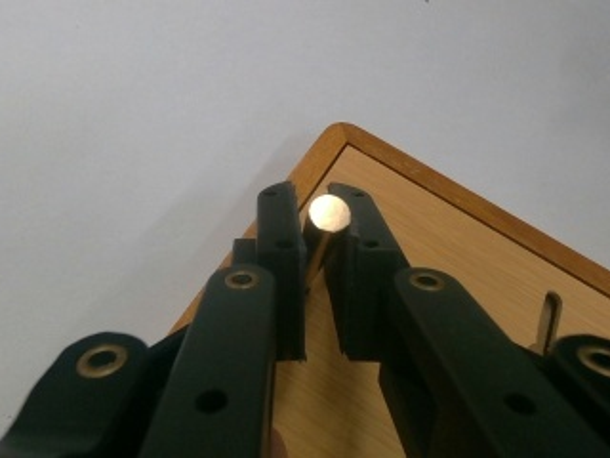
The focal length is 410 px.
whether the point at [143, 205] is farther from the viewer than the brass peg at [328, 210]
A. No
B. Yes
B
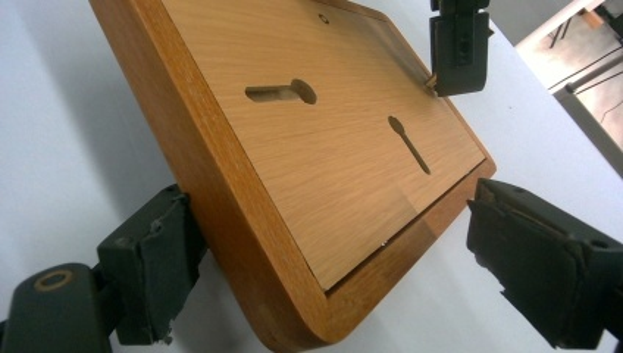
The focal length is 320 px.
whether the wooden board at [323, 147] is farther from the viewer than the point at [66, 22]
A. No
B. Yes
A
